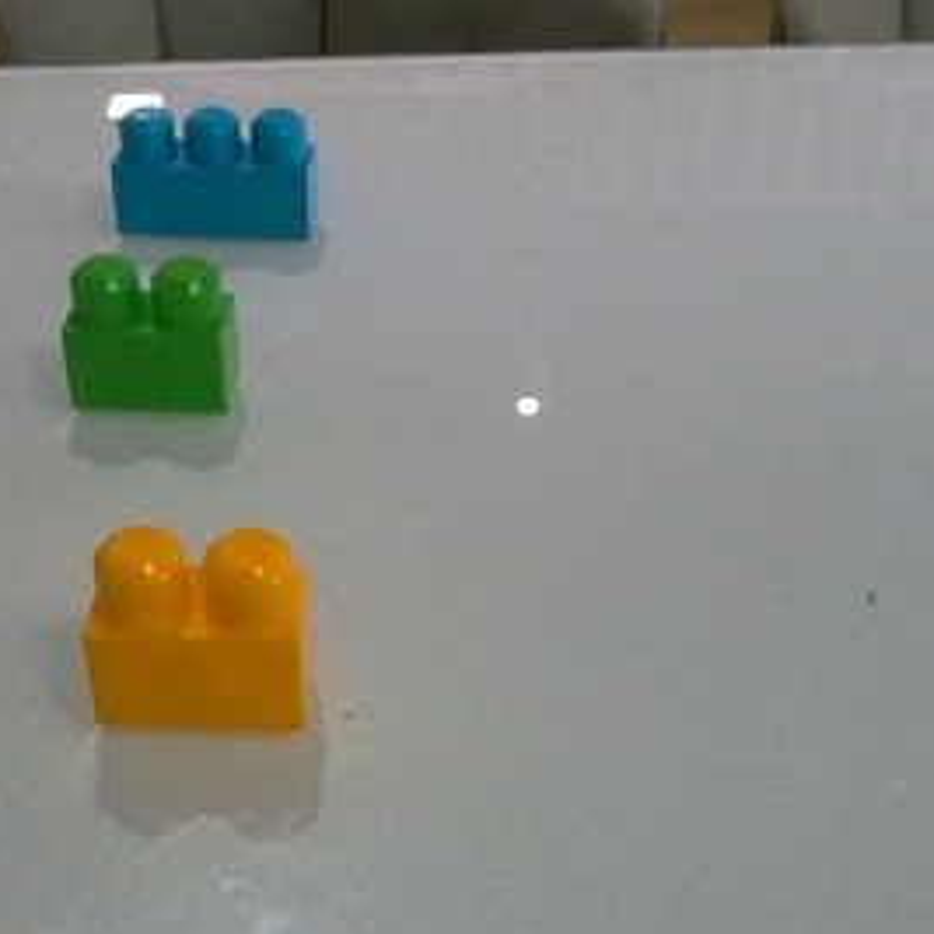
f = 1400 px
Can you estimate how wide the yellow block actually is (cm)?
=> 6.5 cm
